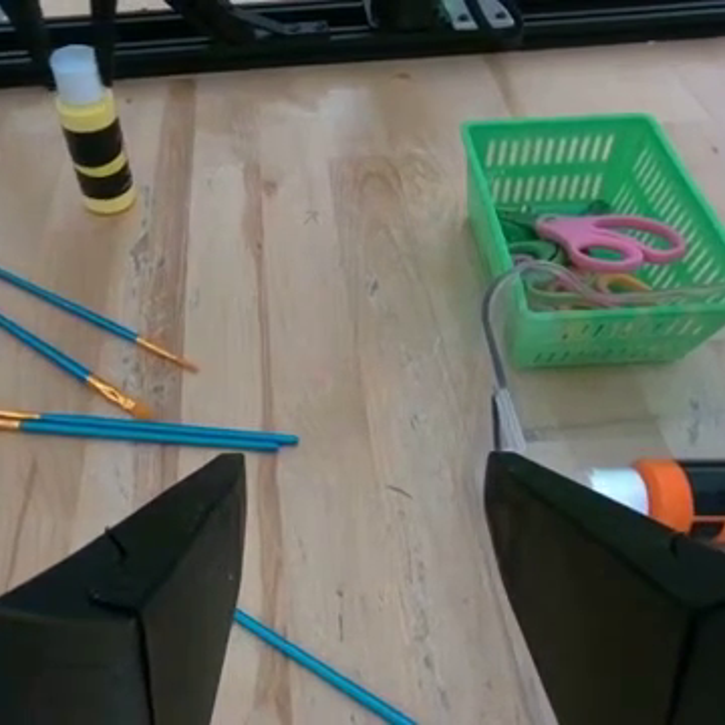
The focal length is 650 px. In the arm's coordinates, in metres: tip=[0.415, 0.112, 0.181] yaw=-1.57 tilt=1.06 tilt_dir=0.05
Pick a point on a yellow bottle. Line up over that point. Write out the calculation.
Yellow bottle: at (85, 99)
Where the gripper would land: (370, 718)
Gap right in the picture: about -0.141 m
Gap up in the picture: about 0.297 m
Picture right, in the arm's axes = (cos(yaw), sin(yaw)) = (cos(-1.57), sin(-1.57)) = (0.001, -1.000)
Picture up, in the arm's axes = (-sin(yaw), cos(yaw)) = (1.000, 0.001)
Move = gap right * picture right + gap up * picture up = -0.141 * (0.001, -1.000) + 0.297 * (1.000, 0.001) = (0.297, 0.141) m
Target = tip + move = (0.415, 0.112) + (0.297, 0.141) = (0.712, 0.253) m
Distance to move = sqrt(0.297^2 + 0.141^2) = 0.329 m
Lined up to begin with (within 0.02 m)? 0.329 >= 0.02, so no
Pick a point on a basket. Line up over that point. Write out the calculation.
Basket: at (550, 164)
Where the gripper would land: (370, 718)
Gap right in the picture: about 0.129 m
Gap up in the picture: about 0.292 m
Picture right, in the arm's axes = (cos(yaw), sin(yaw)) = (cos(-1.57), sin(-1.57)) = (0.001, -1.000)
Picture up, in the arm's axes = (-sin(yaw), cos(yaw)) = (1.000, 0.001)
Move = gap right * picture right + gap up * picture up = 0.129 * (0.001, -1.000) + 0.292 * (1.000, 0.001) = (0.292, -0.129) m
Target = tip + move = (0.415, 0.112) + (0.292, -0.129) = (0.707, -0.017) m
Distance to move = sqrt(0.292^2 + (-0.129)^2) = 0.319 m
Lined up to begin with (within 0.02 m)? 0.319 >= 0.02, so no
